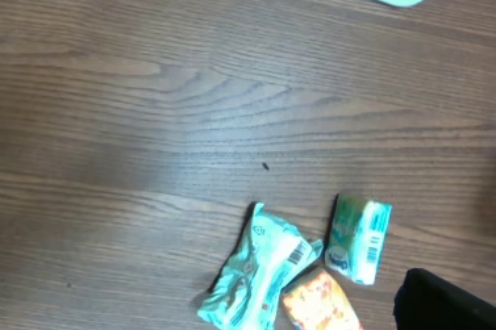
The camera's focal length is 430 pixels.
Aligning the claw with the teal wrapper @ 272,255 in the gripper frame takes 7.7 cm right and 20.1 cm down.
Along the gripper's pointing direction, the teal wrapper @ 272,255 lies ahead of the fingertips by 23.6 cm.
